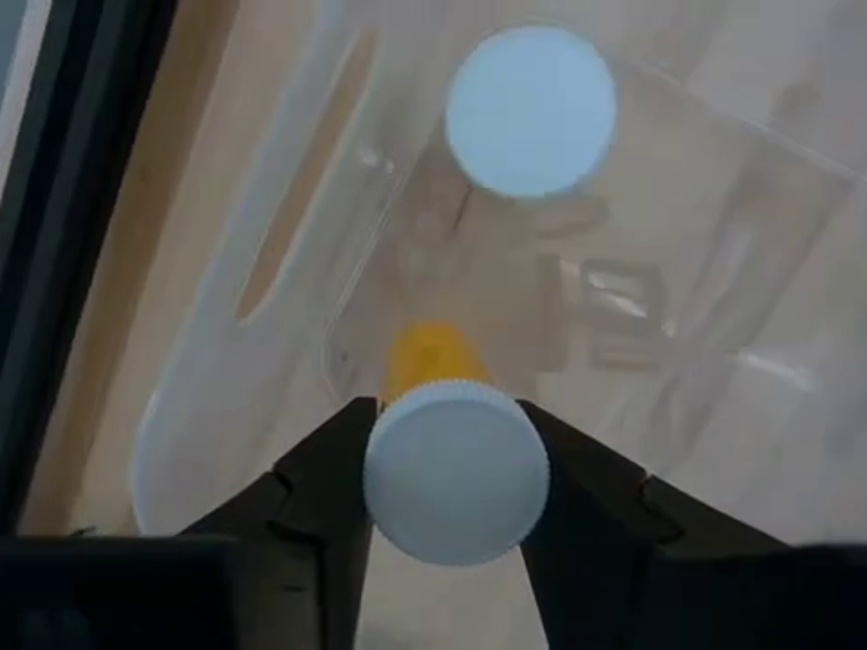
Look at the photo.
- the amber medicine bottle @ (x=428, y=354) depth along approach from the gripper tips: 0.02 m
